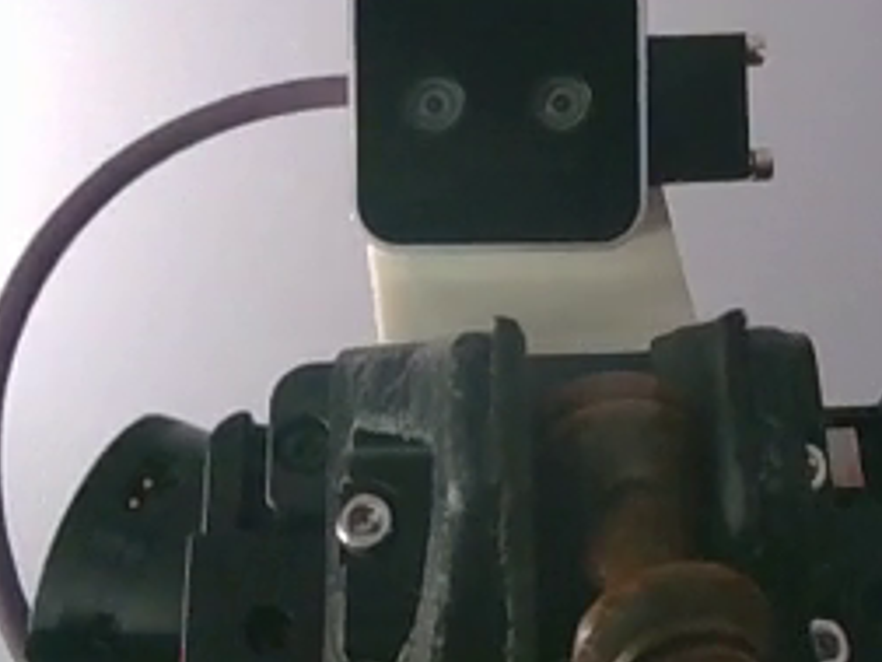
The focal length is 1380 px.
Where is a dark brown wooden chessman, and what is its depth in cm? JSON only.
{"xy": [673, 635], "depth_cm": 9.2}
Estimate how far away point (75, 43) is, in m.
0.656
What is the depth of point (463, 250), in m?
0.197
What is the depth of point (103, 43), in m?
0.655
